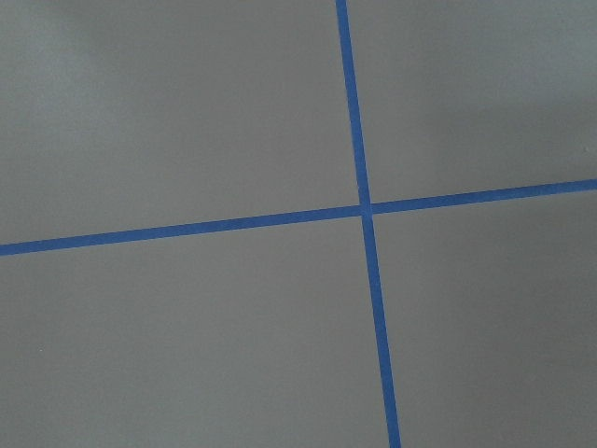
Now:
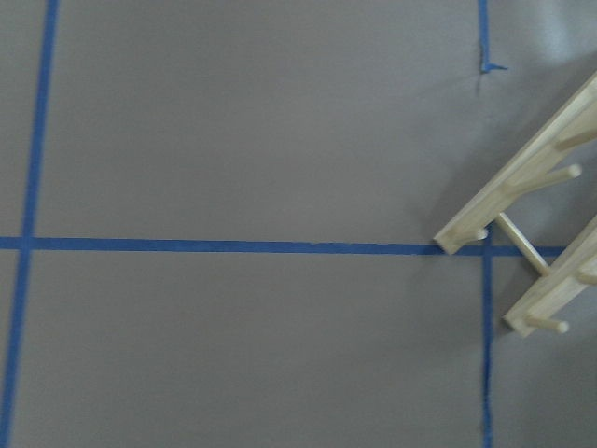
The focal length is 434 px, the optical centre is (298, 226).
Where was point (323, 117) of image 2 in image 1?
out of view
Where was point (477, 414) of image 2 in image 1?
out of view
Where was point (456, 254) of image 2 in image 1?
out of view
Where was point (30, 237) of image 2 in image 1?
[368, 204]
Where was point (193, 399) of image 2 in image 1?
[534, 331]
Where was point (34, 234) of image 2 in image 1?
[371, 201]
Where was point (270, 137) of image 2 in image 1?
[562, 81]
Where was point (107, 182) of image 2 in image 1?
[424, 146]
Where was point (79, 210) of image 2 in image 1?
[405, 174]
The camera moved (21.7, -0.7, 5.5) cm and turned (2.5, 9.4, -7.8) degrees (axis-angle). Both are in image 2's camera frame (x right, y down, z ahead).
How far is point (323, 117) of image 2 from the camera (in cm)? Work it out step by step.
Match in image 1: out of view, so can't triangulate
Depth by eye ≈ 39.9 cm
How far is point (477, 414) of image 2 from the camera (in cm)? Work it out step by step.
Match in image 1: out of view, so can't triangulate
Depth by eye ≈ 39.1 cm
